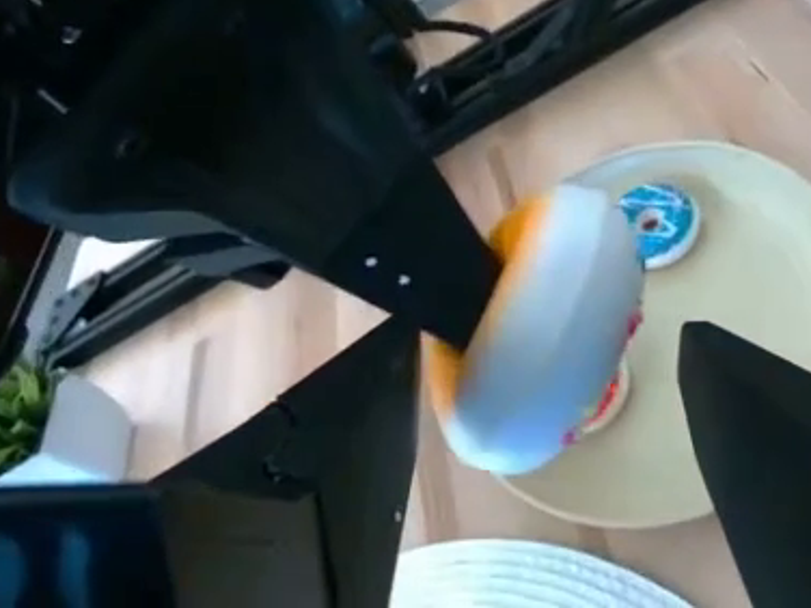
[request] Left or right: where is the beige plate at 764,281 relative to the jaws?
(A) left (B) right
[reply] B
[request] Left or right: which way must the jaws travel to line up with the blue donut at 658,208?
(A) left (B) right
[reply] B
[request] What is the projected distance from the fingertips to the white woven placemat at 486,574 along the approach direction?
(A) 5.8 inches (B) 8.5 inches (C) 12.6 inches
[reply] A
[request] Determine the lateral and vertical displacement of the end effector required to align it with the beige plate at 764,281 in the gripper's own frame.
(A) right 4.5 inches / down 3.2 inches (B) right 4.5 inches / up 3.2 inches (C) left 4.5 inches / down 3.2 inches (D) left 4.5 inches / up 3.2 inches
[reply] A
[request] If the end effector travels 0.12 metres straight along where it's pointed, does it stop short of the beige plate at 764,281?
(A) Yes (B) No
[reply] A
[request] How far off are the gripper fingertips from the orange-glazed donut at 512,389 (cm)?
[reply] 1.2 centimetres.
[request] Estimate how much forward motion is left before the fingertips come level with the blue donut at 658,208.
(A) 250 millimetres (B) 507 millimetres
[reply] A
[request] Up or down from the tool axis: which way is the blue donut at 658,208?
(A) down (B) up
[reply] A
